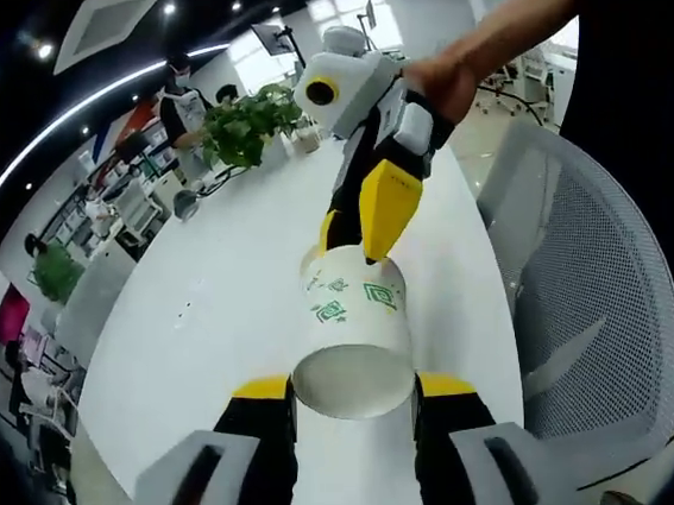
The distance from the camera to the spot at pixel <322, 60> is 14.7 cm.
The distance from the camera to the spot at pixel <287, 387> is 9.1 cm.
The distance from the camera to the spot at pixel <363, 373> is 9.7 cm.
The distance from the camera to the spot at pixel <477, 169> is 172.4 cm.
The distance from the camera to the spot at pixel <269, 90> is 69.6 cm.
